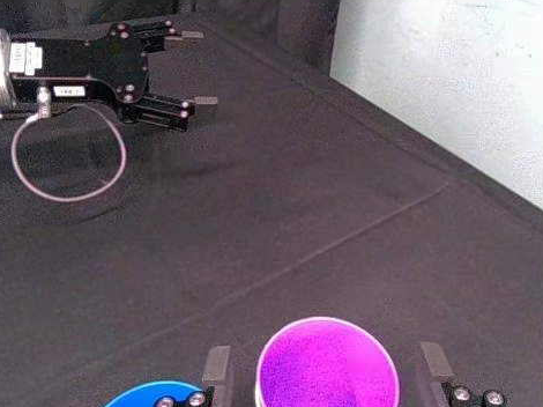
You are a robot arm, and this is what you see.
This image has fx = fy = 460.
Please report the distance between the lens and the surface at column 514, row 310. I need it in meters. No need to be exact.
Its depth is about 0.35 meters.
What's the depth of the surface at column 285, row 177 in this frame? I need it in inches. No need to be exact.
About 18 inches from the camera.
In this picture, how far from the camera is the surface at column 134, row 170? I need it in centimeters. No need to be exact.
It's roughly 46 centimeters from the lens.
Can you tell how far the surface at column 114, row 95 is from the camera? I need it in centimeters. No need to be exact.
Roughly 35 centimeters.
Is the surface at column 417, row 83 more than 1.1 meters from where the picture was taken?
No.
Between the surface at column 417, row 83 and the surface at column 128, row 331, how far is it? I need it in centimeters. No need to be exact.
Looks like 74 centimeters.
